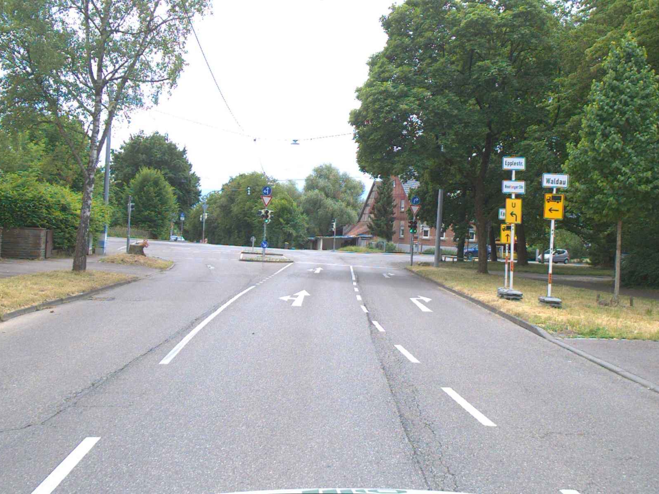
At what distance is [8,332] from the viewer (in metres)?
10.4

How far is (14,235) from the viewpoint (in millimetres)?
26391

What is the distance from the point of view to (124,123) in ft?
70.8

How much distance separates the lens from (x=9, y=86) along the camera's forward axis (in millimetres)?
16322

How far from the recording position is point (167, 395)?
6.53 meters

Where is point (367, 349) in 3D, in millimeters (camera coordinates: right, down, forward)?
(549, 1424, 9712)

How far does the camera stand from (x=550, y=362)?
9.23 metres

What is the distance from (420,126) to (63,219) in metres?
16.1

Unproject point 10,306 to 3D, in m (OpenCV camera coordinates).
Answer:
(-5.91, 1.04, 12.21)

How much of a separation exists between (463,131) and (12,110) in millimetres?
18175

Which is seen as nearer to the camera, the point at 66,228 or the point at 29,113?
the point at 29,113

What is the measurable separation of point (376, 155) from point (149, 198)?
42948mm

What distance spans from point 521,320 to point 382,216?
212ft

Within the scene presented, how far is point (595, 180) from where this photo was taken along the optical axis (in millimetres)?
16876

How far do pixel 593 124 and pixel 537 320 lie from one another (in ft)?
21.1

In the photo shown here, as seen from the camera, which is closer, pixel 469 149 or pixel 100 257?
pixel 100 257

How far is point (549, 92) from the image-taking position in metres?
30.6

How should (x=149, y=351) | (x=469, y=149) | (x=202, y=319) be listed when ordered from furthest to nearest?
(x=469, y=149) → (x=202, y=319) → (x=149, y=351)

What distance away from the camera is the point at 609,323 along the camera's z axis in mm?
12938

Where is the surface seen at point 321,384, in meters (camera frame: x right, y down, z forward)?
(-0.08, 1.42, 7.22)

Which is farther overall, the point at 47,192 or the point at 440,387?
the point at 47,192

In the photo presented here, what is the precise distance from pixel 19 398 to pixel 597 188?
1554cm

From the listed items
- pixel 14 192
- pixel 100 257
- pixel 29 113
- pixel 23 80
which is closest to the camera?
pixel 23 80
